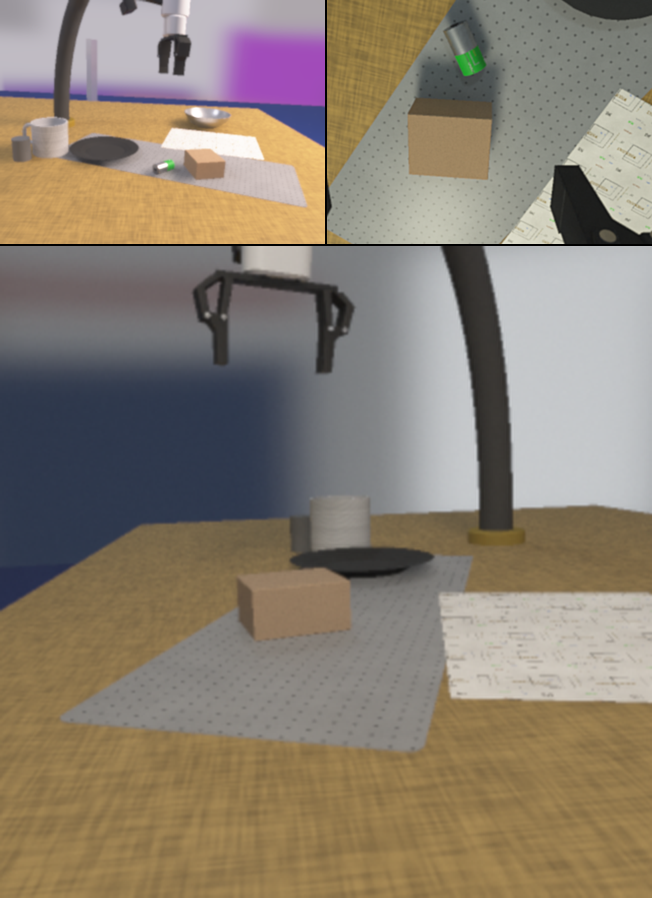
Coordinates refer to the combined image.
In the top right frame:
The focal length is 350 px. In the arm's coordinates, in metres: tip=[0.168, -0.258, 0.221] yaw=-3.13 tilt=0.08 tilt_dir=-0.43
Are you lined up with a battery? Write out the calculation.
Battery: at (465, 47)
Going straight down, the gripper lands at: (469, 55)
Gap right in the picture ≈ -0.004 m
Gap up in the picture ≈ 0.007 m
Picture right, in the arm's axes = (cos(yaw), sin(yaw)) = (cos(-3.13), sin(-3.13)) = (-1.000, -0.012)
Picture up, in the arm's axes = (-sin(yaw), cos(yaw)) = (0.012, -1.000)
Move = gap right × picture right + gap up × picture up = -0.004 × (-1.000, -0.012) + 0.007 × (0.012, -1.000) = (0.004, -0.007) m
Goal = tip + move = (0.168, -0.258) + (0.004, -0.007) = (0.172, -0.265) m
Distance to move = √(0.004² + (-0.007)²) = 0.008 m
Lined up (within 0.02 m)? 0.008 < 0.02, so yes
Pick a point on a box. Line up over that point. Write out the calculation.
Box: at (449, 138)
Going straight down, the gripper lands at: (469, 55)
Gap right in the picture ≈ -0.019 m
Gap up in the picture ≈ -0.084 m
Picture right, in the arm's axes = (cos(yaw), sin(yaw)) = (cos(-3.13), sin(-3.13)) = (-1.000, -0.012)
Picture up, in the arm's axes = (-sin(yaw), cos(yaw)) = (0.012, -1.000)
Move = gap right × picture right + gap up × picture up = -0.019 × (-1.000, -0.012) + (-0.084) × (0.012, -1.000) = (0.018, 0.084) m
Goal = tip + move = (0.168, -0.258) + (0.018, 0.084) = (0.186, -0.174) m
Distance to move = √(0.018² + 0.084²) = 0.086 m
Lined up before the move (within 0.02 m)? 0.086 ≥ 0.02, so no
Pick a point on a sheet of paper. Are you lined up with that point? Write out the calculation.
Sheet of paper: at (634, 187)
Going straight down, the gripper lands at: (469, 55)
Gap right in the picture ≈ 0.193 m
Gap up in the picture ≈ -0.164 m
Picture right, in the arm's axes = (cos(yaw), sin(yaw)) = (cos(-3.13), sin(-3.13)) = (-1.000, -0.012)
Picture up, in the arm's axes = (-sin(yaw), cos(yaw)) = (0.012, -1.000)
Move = gap right × picture right + gap up × picture up = 0.193 × (-1.000, -0.012) + (-0.164) × (0.012, -1.000) = (-0.195, 0.162) m
Goal = tip + move = (0.168, -0.258) + (-0.195, 0.162) = (-0.027, -0.096) m
Distance to move = √((-0.195)² + 0.162²) = 0.254 m
Lined up (within 0.02 m)? 0.254 ≥ 0.02, so no
